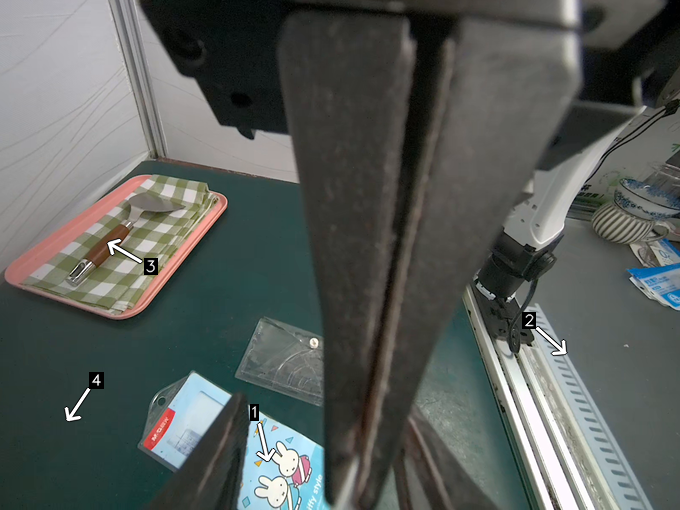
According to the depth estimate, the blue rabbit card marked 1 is 12 inches from the camera.
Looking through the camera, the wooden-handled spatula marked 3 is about 17 inches away.
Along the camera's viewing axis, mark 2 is 19 inches out.
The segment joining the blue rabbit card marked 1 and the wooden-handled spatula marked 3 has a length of 15 inches.
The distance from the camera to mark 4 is 12 inches.
